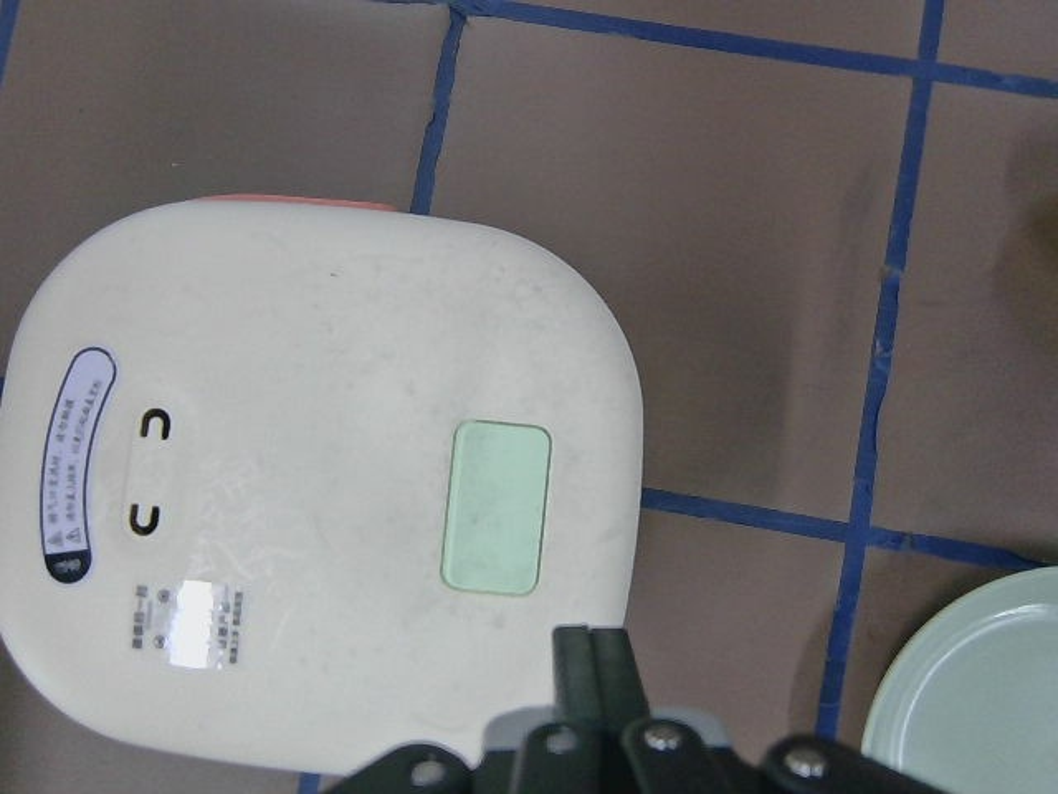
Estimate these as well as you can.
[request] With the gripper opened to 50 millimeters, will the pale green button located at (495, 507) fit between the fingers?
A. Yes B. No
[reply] A
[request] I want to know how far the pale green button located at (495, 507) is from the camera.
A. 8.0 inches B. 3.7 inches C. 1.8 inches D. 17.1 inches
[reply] A
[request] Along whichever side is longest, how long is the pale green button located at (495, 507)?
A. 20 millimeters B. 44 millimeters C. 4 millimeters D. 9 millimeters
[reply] B
